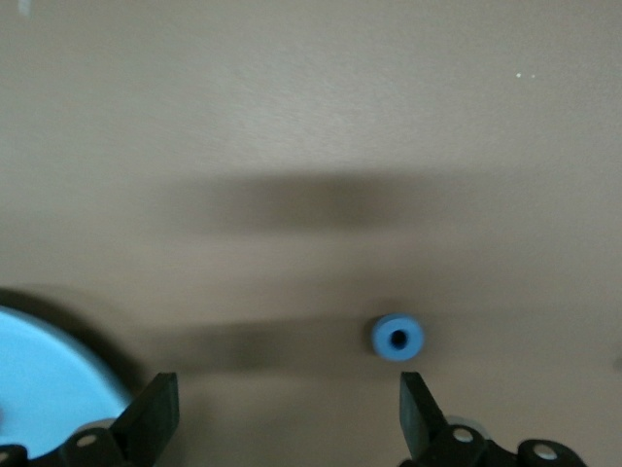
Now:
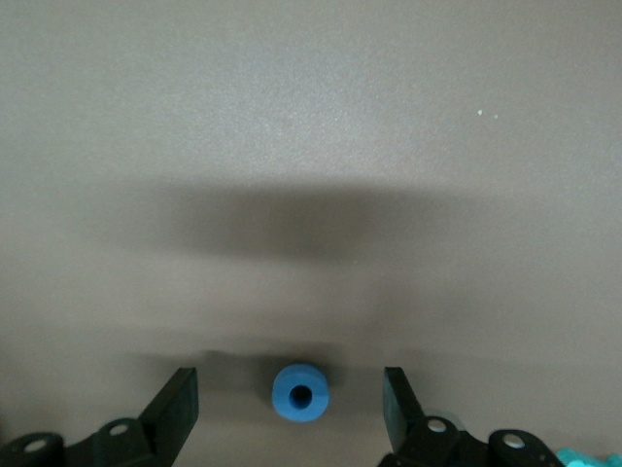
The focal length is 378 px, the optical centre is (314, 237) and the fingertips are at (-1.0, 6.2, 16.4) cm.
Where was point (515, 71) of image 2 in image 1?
[545, 33]
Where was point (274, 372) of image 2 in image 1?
[366, 323]
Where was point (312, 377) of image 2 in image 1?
[406, 322]
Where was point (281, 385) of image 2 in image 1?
[380, 332]
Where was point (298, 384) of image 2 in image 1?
[396, 330]
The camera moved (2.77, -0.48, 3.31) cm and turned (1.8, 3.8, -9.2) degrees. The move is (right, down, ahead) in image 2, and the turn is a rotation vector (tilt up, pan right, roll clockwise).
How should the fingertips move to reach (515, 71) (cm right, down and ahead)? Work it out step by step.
Match in image 1: (545, 33)
Lens distortion: small
With the camera's turn undone = (545, 33) rotated by (-1.8, -3.8, 9.2) degrees = (536, 91)
Parallax in x = 536 - 515 = 21 px
Pixels from centre = 536 - 314 = 222 px
Depth = (focal length · move right - pixels from centre · move ahead) / parallax = (378 · 2.77 - 222 · 3.31) / 21 = (1047.06 - 734.82) / 21 = 312.24 / 21 = 14.9 cm
Right of the camera ≈ 8.0 cm
Down from the camera ≈ -6.7 cm
From the fingertips = (right, down, depth) - fingertips = (8.0, -6.7, 14.9) - (-1.0, 6.2, 16.4) = (9.0, -12.9, -1.5) cm
Would closing now pinch that exact spot? no
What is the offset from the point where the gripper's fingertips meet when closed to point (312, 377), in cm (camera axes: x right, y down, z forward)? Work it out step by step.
Match in image 1: (406, 322)
Lens distortion: small
With the camera's turn undone = (406, 322) rotated by (-1.8, -3.8, 9.2) degrees = (365, 345)
Parallax in x = 365 - 312 = 53 px
Pixels from centre = 365 - 314 = 51 px
Depth = (focal length · move right - pixels from centre · move ahead) / parallax = (378 · 2.77 - 51 · 3.31) / 53 = (1047.06 - 168.81) / 53 = 878.25 / 53 = 16.6 cm
Right of the camera = (x - centre x) · depth / focal length = (312 - 314) · 16.6 / 378 = -0.1 cm
Down from the camera = (y - centre y) · depth / focal length = (377 - 237) · 16.6 / 378 = 6.1 cm
From the fingertips = (right, down, depth) - fingertips = (-0.1, 6.1, 16.6) - (-1.0, 6.2, 16.4) = (0.9, -0.1, 0.2) cm
Would closing now pinch that exact spot? yes
